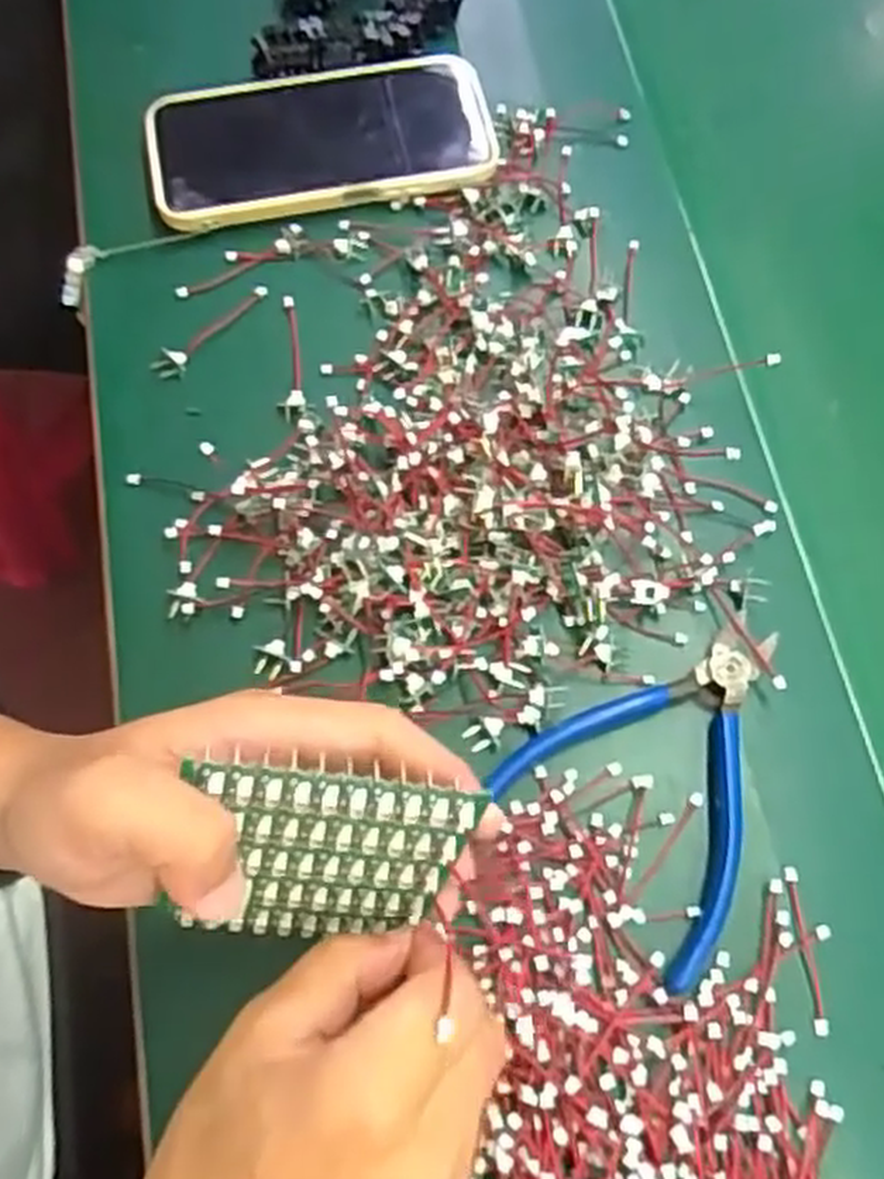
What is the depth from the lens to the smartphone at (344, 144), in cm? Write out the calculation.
Edge pixels: (147, 169), (490, 115)
Physical size parallel to the image plane ≈ 17.4 cm
Size in the image = √((490 − 147)² + (169 − 115)²) = 347 px
Focal length ≈ 1000 px
Depth = focal length × physical size / size in the image = 1000 × 17.4 / 347 = 50.1 cm
